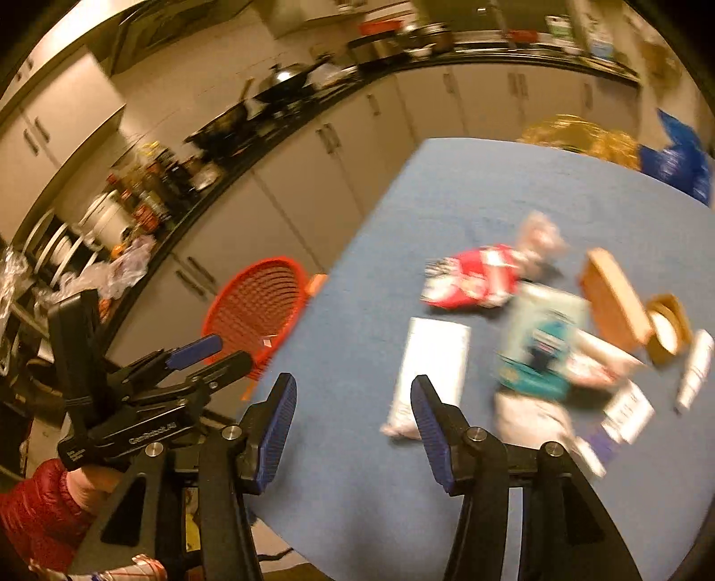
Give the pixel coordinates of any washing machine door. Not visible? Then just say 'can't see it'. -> can't see it
